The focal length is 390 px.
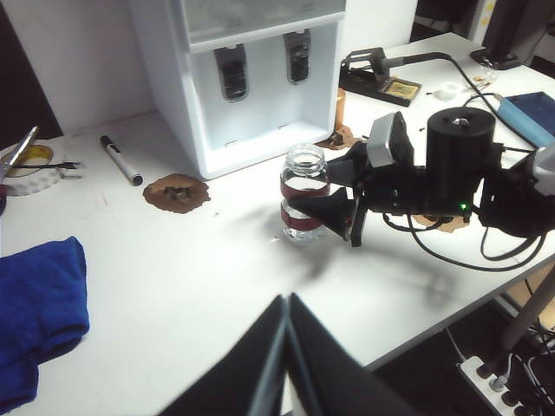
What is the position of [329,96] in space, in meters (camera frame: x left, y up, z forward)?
(-0.072, 0.186, 0.649)

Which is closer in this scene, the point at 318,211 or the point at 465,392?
the point at 318,211

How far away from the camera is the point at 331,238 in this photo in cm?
54.7

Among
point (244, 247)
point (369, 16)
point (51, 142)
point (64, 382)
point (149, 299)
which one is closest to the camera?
point (64, 382)

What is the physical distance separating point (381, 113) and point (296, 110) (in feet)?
0.619

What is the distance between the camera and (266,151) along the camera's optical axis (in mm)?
660

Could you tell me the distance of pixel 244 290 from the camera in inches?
19.41

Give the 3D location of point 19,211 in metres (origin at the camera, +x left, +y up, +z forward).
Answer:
(0.407, -0.002, 0.604)

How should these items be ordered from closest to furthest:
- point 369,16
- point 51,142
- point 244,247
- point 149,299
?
point 149,299
point 244,247
point 51,142
point 369,16

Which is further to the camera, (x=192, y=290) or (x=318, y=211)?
(x=192, y=290)

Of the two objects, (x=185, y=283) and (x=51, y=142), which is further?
(x=51, y=142)

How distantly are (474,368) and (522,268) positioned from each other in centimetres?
75.2

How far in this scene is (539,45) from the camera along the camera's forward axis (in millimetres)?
2268

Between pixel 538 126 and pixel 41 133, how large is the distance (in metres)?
0.889

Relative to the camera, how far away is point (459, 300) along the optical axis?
1.566ft

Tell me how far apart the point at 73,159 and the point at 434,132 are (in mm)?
596

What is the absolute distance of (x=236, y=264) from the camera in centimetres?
52.1

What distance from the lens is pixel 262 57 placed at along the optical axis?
58.0 centimetres

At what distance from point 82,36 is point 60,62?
2.36 inches

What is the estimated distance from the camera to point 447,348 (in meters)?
1.206

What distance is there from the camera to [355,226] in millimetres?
422

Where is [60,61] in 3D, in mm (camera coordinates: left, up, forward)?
(380, 251, 667)

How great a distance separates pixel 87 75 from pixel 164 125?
15.1cm
